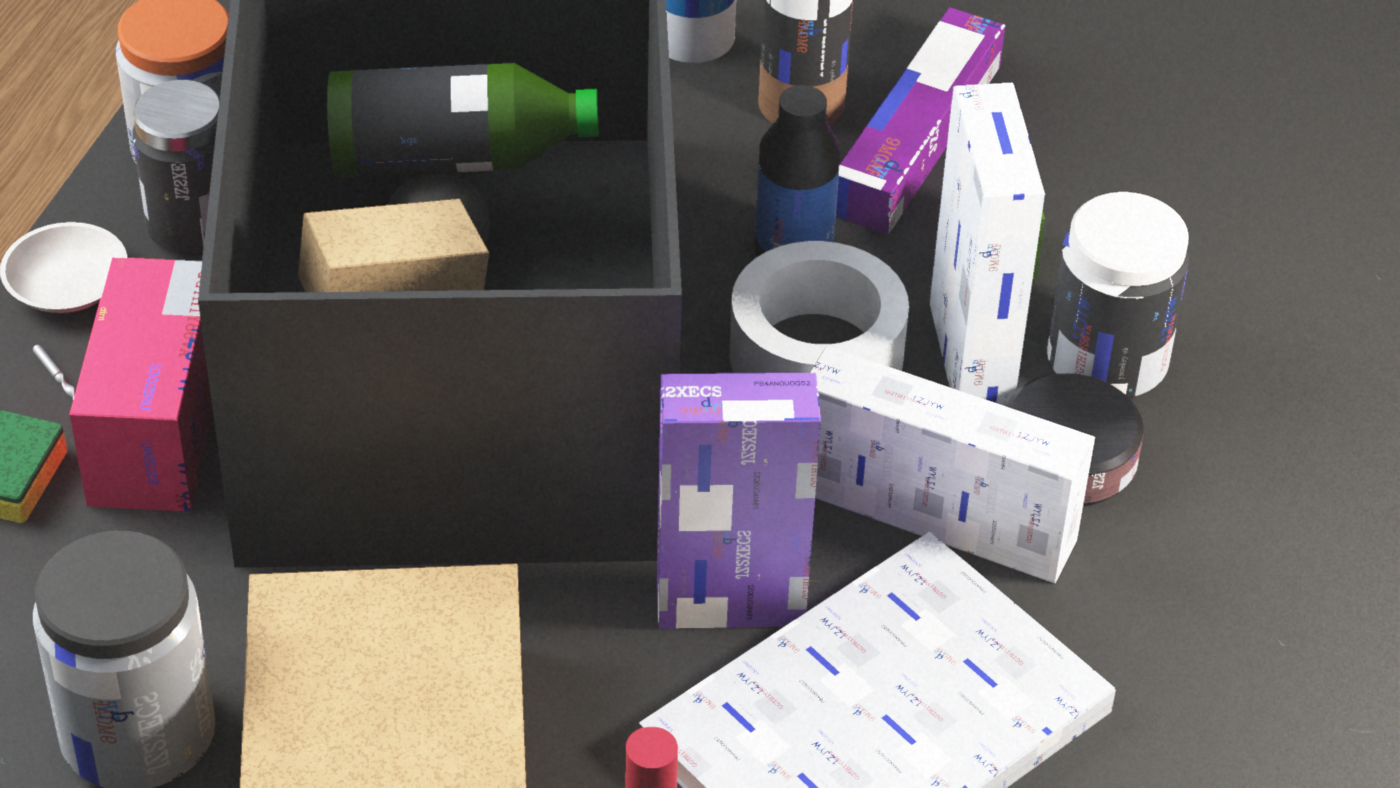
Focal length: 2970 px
> Is the box at (915, 121) less than 0.86 m from the camera?
(A) Yes
(B) No
B
> Is the spot at pixel (663, 202) more remote from the camera than the spot at pixel (107, 32)?
(A) No
(B) Yes
A
> What distance is the bottle at (449, 119) from the camera at?
(A) 0.32 m
(B) 1.03 m
(C) 1.86 m
(D) 0.57 m
C
> I'm trying to figure out if the spot at pixel (134, 343) or the spot at pixel (20, 223) is closer to the camera. Which?
(A) the spot at pixel (20, 223)
(B) the spot at pixel (134, 343)
B
> I need the actual distance from the bottle at (449, 119) to the box at (915, 121), not the on-screen one.
(A) 0.57 m
(B) 0.33 m
(C) 0.19 m
B
> Work out how far the spot at pixel (745, 354) is from the camera's viewpoint.
(A) 1.84 m
(B) 0.38 m
(C) 0.65 m
(D) 1.09 m
A
